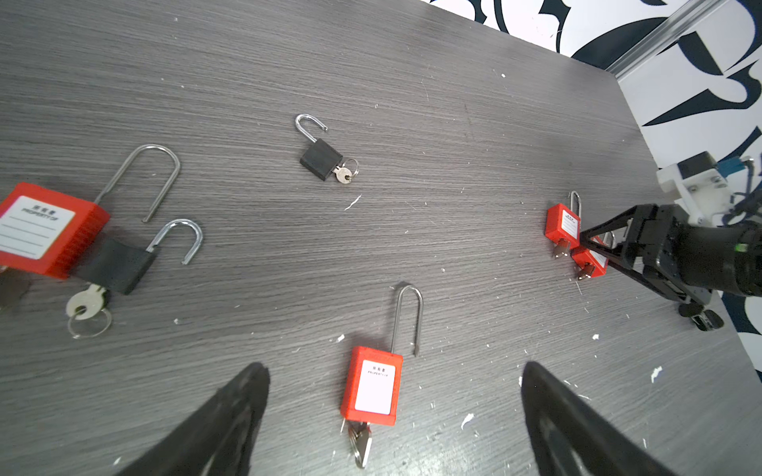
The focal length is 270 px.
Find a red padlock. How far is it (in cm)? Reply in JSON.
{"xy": [591, 261], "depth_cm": 34.7}
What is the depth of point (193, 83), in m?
0.243
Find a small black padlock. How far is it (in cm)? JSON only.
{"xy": [321, 159], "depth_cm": 25.3}
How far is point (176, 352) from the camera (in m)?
0.179
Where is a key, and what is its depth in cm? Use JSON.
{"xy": [85, 303], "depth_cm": 16.6}
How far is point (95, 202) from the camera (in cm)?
18.1
